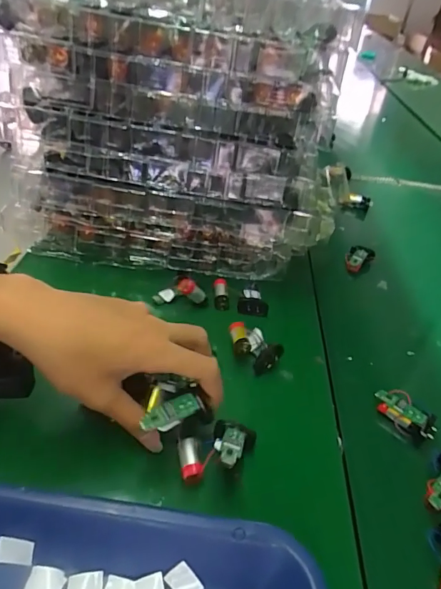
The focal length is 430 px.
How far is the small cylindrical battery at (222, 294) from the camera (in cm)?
47.2
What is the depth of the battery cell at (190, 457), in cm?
31.0
